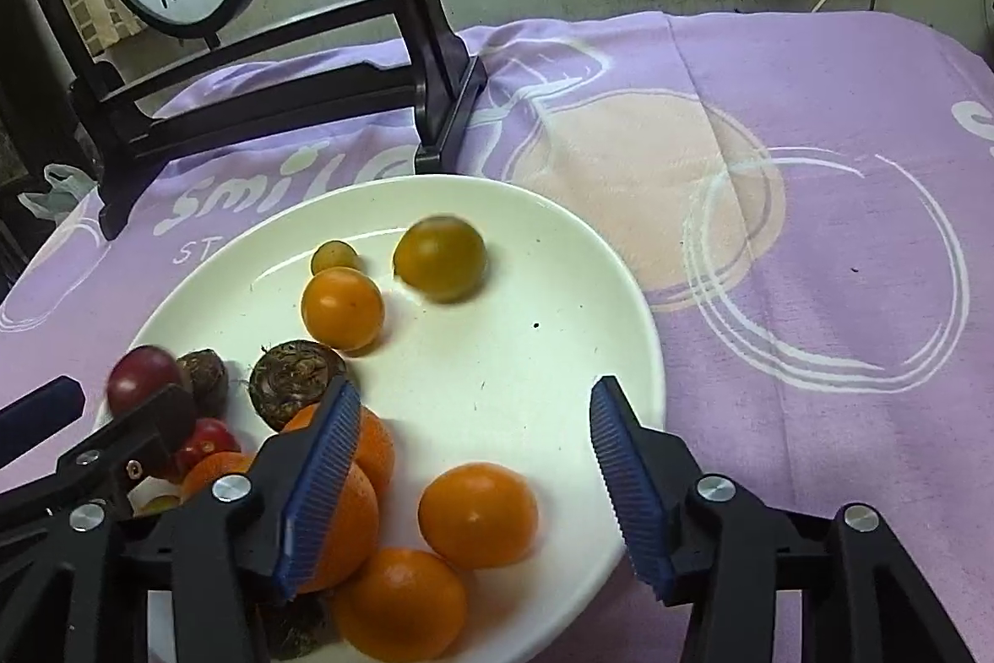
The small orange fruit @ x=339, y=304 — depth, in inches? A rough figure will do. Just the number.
9
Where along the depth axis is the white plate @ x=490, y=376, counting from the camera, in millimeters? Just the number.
207
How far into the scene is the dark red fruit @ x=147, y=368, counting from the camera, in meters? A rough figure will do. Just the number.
0.17
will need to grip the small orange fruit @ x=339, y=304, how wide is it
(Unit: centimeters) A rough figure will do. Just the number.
4
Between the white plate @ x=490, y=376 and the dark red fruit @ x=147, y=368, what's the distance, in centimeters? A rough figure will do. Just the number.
14
